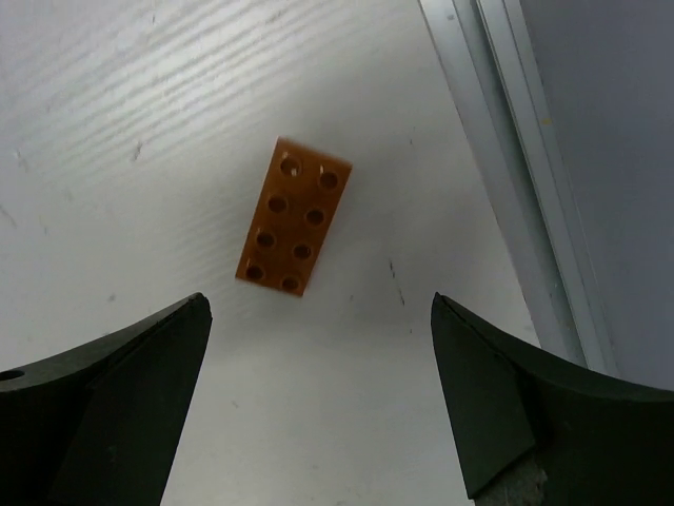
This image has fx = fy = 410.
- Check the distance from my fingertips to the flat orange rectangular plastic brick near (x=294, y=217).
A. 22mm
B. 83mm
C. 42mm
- C
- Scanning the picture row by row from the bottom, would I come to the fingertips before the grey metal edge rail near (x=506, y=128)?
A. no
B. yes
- B
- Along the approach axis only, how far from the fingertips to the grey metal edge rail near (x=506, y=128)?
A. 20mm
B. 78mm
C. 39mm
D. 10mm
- B
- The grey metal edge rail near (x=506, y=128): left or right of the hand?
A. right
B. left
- A
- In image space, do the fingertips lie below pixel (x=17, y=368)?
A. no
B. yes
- A
